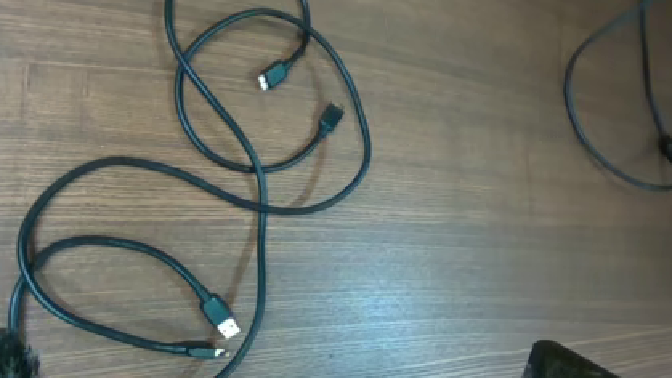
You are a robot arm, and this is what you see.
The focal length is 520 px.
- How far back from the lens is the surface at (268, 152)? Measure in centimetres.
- 40.2 centimetres
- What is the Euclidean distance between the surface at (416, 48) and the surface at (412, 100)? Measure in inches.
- 2.2 inches
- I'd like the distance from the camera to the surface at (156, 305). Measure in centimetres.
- 33.3 centimetres
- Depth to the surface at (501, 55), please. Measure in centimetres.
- 58.4 centimetres
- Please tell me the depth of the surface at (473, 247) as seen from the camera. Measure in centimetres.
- 50.4 centimetres
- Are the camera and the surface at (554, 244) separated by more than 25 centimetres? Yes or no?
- yes
